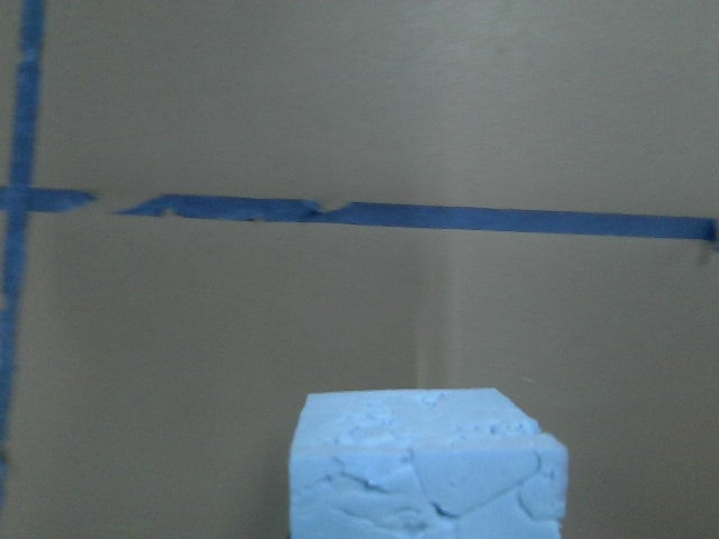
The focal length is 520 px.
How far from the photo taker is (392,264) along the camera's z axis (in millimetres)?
223

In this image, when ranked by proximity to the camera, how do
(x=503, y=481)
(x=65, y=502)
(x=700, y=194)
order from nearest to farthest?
1. (x=503, y=481)
2. (x=65, y=502)
3. (x=700, y=194)

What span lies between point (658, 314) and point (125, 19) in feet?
0.864

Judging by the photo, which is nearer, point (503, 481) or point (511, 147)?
point (503, 481)

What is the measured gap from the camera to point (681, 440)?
0.751ft

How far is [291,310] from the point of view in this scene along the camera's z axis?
0.220m

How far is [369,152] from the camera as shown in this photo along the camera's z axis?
22.3 cm

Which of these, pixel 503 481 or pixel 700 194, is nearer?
pixel 503 481

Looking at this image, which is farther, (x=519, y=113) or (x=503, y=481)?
(x=519, y=113)

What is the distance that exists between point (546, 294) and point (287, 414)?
0.404 ft

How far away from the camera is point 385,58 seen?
8.84 inches

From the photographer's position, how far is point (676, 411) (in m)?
0.229

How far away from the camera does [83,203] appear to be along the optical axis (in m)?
0.216

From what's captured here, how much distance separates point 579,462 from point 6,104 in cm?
28.6

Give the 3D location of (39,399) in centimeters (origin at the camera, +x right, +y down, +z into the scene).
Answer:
(-13.2, 5.4, 21.3)

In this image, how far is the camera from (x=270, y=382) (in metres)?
0.219

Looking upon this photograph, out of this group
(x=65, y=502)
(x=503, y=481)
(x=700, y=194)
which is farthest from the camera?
(x=700, y=194)

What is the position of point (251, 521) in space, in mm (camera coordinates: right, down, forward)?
(-46, 106, 217)

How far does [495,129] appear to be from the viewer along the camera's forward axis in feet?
0.744

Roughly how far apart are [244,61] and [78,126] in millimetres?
74

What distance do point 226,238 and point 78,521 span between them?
0.131m

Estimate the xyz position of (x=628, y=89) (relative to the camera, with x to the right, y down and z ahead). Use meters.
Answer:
(0.119, -0.080, 0.231)

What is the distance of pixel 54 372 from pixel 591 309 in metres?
0.229
